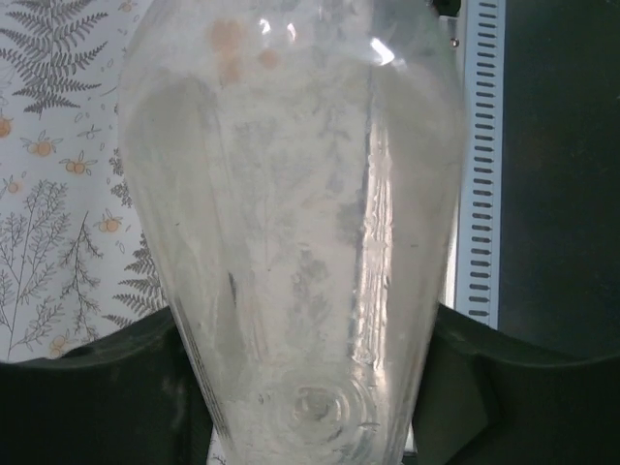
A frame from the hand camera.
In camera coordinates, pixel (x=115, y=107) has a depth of 35 centimetres.
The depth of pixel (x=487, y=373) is 7 centimetres.
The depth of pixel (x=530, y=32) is 38 centimetres.
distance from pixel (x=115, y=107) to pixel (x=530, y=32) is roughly 42 centimetres
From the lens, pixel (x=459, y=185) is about 36 centimetres away.
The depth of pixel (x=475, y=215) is 35 centimetres.
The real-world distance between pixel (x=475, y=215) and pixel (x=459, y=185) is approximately 3 centimetres.
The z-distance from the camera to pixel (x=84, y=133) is 34 centimetres.
